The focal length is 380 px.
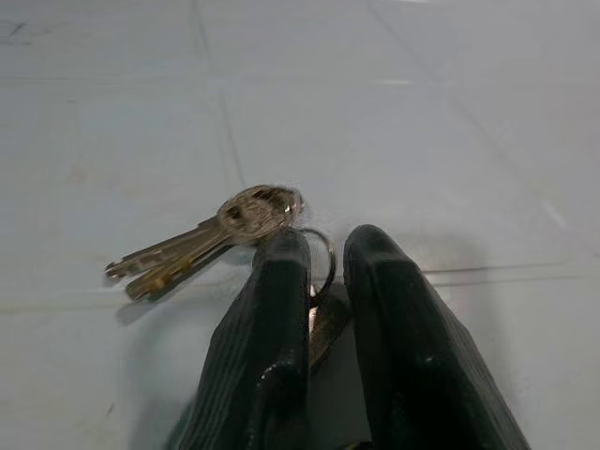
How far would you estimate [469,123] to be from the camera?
173 millimetres

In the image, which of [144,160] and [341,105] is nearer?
[144,160]

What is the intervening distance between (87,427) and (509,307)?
0.111m

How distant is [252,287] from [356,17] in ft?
0.723

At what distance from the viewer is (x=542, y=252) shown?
0.124m

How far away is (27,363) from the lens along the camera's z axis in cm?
8.9

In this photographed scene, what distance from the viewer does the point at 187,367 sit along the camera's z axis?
0.300 ft

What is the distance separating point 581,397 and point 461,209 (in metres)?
0.063

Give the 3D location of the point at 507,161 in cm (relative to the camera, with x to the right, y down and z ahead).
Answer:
(8.7, -2.4, 15.6)

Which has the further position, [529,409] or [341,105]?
[341,105]

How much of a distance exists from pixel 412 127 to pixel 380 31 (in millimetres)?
96

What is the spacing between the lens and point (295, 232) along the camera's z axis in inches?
4.48

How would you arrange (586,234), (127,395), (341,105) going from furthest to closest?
(341,105) > (586,234) > (127,395)

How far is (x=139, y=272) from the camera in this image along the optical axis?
0.106m

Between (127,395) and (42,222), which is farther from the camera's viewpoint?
(42,222)

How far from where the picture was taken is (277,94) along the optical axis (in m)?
0.172

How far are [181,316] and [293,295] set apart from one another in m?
0.045

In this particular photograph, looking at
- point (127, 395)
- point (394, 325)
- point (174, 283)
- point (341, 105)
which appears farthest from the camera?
point (341, 105)

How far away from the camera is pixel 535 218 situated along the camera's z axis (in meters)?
0.135

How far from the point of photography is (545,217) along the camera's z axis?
0.446 ft

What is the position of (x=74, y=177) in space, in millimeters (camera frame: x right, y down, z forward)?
(-74, -14, 126)

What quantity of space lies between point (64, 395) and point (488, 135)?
177mm

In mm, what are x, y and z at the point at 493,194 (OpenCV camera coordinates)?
(73, -9, 141)
